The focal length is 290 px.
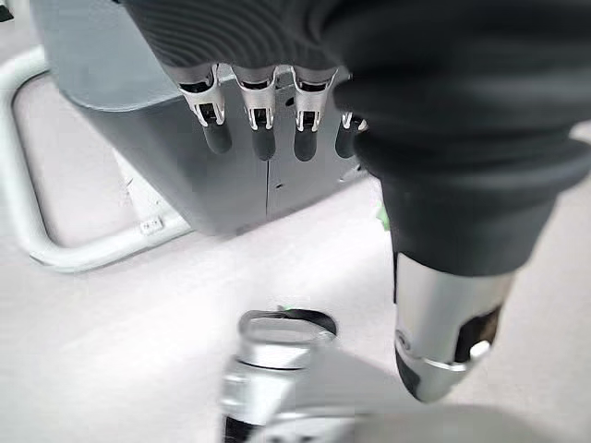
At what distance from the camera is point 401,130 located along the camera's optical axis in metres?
0.055

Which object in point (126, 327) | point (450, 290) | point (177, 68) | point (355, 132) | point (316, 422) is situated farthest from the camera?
point (126, 327)

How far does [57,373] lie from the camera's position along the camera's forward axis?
19.98 inches

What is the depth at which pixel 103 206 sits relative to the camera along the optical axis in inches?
22.32

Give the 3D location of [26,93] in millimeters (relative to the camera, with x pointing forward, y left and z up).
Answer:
(606, 583, 306)

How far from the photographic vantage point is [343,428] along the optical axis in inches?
8.76

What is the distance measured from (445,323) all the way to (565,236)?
0.816 meters

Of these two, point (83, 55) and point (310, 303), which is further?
point (310, 303)

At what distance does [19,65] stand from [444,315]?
84.5cm

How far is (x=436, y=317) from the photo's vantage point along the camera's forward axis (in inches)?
2.86

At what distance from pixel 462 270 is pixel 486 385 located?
67.0 centimetres

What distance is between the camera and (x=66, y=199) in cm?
56.2

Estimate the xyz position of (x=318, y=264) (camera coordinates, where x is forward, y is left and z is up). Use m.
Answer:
(0.606, -0.034, -0.055)

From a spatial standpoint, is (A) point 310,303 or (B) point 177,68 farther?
(A) point 310,303

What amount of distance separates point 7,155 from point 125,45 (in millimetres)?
561

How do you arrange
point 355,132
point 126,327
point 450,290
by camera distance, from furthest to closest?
point 126,327 → point 355,132 → point 450,290

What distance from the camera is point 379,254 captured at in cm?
62.6

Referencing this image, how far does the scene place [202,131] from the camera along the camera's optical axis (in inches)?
8.97

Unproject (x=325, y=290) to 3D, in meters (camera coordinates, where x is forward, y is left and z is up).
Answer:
(0.593, -0.049, -0.107)

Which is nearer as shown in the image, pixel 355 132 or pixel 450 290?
pixel 450 290

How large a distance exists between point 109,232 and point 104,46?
1.513 feet

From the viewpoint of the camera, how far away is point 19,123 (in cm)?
58.8

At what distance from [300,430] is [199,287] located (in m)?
0.400
